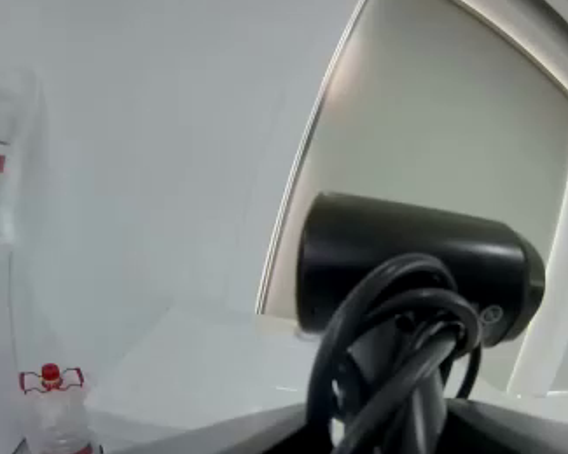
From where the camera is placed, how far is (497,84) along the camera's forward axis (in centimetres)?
99.3

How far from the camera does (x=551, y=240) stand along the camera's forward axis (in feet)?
3.238

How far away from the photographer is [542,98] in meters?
0.999

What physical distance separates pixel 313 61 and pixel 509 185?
1.045 meters

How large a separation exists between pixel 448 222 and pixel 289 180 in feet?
2.555

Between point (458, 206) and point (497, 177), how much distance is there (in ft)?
0.956

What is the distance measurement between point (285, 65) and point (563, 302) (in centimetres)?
177.5

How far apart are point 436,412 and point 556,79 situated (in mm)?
2034

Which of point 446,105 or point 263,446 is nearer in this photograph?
point 263,446

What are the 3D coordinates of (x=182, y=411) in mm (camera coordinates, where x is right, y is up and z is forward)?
(-185, -284, 379)

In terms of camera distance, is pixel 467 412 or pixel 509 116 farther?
pixel 509 116

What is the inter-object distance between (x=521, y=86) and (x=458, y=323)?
1.691 metres

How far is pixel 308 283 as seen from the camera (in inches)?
4.24

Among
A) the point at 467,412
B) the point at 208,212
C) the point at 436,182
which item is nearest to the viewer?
the point at 467,412

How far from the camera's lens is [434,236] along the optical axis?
0.101 meters

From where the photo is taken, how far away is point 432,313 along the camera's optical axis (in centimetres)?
8.5

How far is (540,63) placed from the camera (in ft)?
3.195

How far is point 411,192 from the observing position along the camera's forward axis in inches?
38.41

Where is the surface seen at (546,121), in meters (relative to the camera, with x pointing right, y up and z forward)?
(1.389, 0.703, 0.997)

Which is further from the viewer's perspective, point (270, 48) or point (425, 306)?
point (270, 48)

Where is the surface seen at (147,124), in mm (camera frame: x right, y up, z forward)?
(-436, 323, 846)

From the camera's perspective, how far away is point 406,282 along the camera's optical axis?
9.2 cm

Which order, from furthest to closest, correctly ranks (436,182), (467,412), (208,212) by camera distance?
(436,182), (208,212), (467,412)
